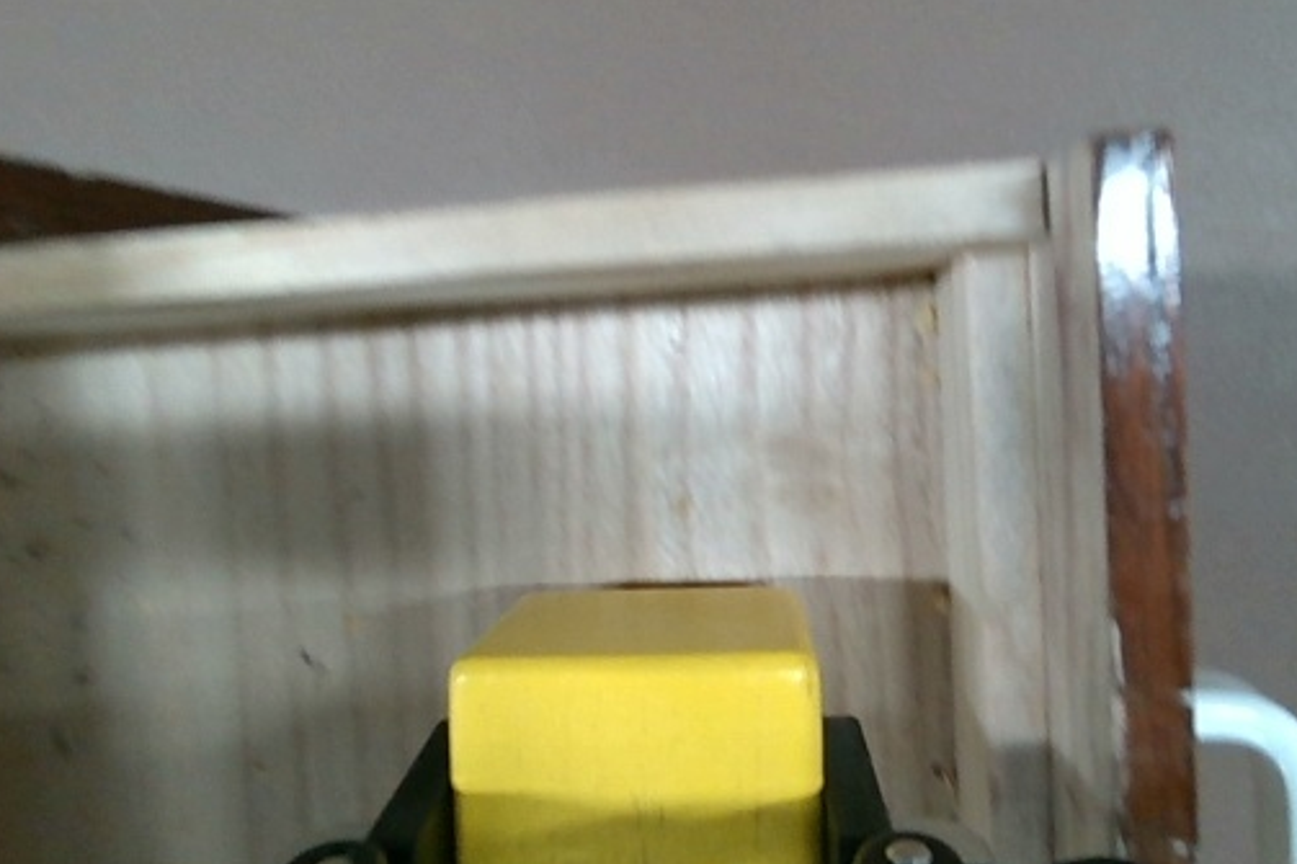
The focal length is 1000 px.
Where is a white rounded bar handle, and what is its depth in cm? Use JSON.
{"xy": [1275, 813], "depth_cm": 15.3}
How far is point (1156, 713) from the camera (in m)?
0.118
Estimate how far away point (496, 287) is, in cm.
16.3
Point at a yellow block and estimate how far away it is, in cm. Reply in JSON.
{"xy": [635, 813], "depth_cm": 13.6}
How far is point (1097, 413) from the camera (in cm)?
11.9
